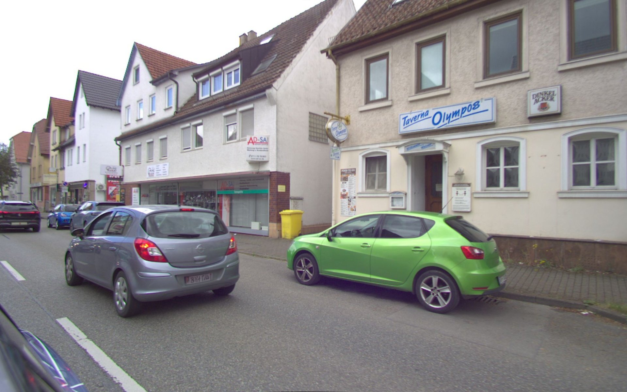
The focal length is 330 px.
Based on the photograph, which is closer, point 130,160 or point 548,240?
point 548,240

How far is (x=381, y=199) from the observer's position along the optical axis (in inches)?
384

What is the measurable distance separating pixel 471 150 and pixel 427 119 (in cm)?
139

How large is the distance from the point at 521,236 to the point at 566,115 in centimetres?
267

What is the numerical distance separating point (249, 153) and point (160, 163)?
935 centimetres

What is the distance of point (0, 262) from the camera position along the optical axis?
7.85 meters

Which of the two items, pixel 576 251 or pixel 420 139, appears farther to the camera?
pixel 420 139

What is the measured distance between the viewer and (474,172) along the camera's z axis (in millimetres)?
8103

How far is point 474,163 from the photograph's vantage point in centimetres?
810

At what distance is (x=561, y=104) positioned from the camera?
6911mm

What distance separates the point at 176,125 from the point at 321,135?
8.79 meters

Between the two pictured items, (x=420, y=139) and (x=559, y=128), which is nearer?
(x=559, y=128)

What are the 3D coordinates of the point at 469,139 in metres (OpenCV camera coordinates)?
(4.05, -1.36, 8.22)

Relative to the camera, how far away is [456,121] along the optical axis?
27.1 feet

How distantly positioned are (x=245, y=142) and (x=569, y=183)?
11109 millimetres

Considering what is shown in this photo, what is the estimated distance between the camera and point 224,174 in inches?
549

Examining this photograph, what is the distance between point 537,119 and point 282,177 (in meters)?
8.47

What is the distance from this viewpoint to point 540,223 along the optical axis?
7.21 meters

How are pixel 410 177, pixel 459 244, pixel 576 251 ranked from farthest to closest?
pixel 410 177 > pixel 576 251 > pixel 459 244

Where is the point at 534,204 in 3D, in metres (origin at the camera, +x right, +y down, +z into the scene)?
(5.05, 0.21, 7.29)

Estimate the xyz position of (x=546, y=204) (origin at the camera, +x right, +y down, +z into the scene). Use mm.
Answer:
(5223, 210, 7146)

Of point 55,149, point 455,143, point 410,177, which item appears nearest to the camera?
point 455,143

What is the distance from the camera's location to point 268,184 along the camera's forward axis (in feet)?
43.0
